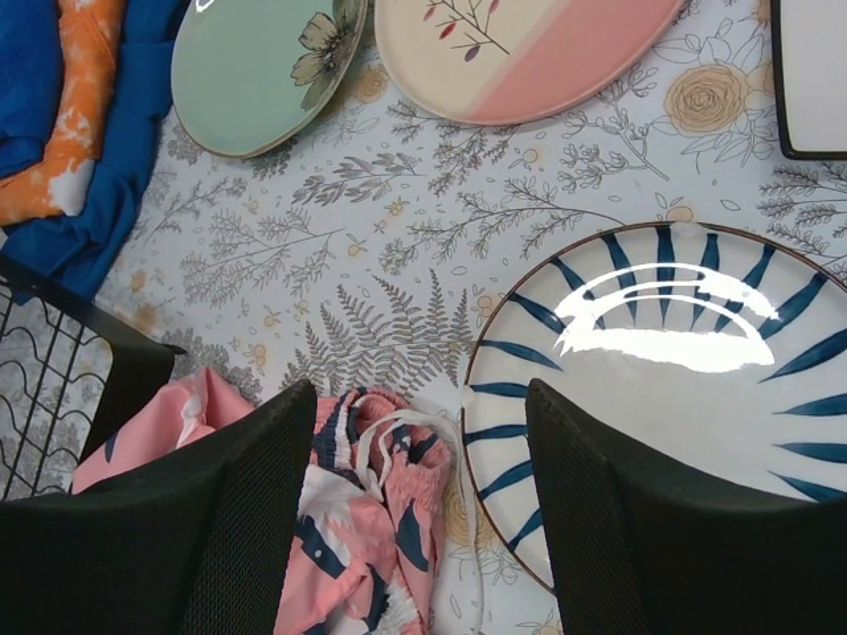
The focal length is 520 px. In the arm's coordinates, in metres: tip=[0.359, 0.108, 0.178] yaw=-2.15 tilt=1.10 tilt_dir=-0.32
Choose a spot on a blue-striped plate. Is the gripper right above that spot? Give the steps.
Blue-striped plate: pixel (695, 336)
Going straight down, the gripper lands at: (550, 399)
Error right in the image ~ 0.075 m
Error up in the image ~ 0.030 m
Image right, in the arm's axes = (cos(yaw), sin(yaw)) = (cos(-2.15), sin(-2.15)) = (-0.547, -0.837)
Image up, in the arm's axes = (-sin(yaw), cos(yaw)) = (0.837, -0.547)
Move = error right * image right + error up * image up = 0.075 * (-0.547, -0.837) + 0.030 * (0.837, -0.547) = (-0.016, -0.079) m
New position = tip + move = (0.359, 0.108) + (-0.016, -0.079) = (0.343, 0.029) m
Length of the move = sqrt((-0.016)**2 + (-0.079)**2) = 0.081 m
Lined up (within 0.02 m)? 0.081 >= 0.02, so no
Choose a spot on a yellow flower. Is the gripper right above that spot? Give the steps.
Yellow flower: pixel (704, 102)
Going straight down, the gripper lands at: (550, 399)
Error right in the image ~ 0.089 m
Error up in the image ~ 0.156 m
Image right, in the arm's axes = (cos(yaw), sin(yaw)) = (cos(-2.15), sin(-2.15)) = (-0.547, -0.837)
Image up, in the arm's axes = (-sin(yaw), cos(yaw)) = (0.837, -0.547)
Move = error right * image right + error up * image up = 0.089 * (-0.547, -0.837) + 0.156 * (0.837, -0.547) = (0.082, -0.160) m
New position = tip + move = (0.359, 0.108) + (0.082, -0.160) = (0.441, -0.052) m
Length of the move = sqrt(0.082**2 + (-0.160)**2) = 0.180 m
Lined up (within 0.02 m)? 0.180 >= 0.02, so no
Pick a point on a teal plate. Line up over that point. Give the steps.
Teal plate: pixel (260, 65)
Going straight down, the gripper lands at: (550, 399)
Error right in the image ~ -0.220 m
Error up in the image ~ 0.268 m
Image right, in the arm's axes = (cos(yaw), sin(yaw)) = (cos(-2.15), sin(-2.15)) = (-0.547, -0.837)
Image up, in the arm's axes = (-sin(yaw), cos(yaw)) = (0.837, -0.547)
Move = error right * image right + error up * image up = -0.220 * (-0.547, -0.837) + 0.268 * (0.837, -0.547) = (0.345, 0.038) m
New position = tip + move = (0.359, 0.108) + (0.345, 0.038) = (0.704, 0.146) m
Length of the move = sqrt(0.345**2 + 0.038**2) = 0.347 m
Already lined up (within 0.02 m)? 0.347 >= 0.02, so no
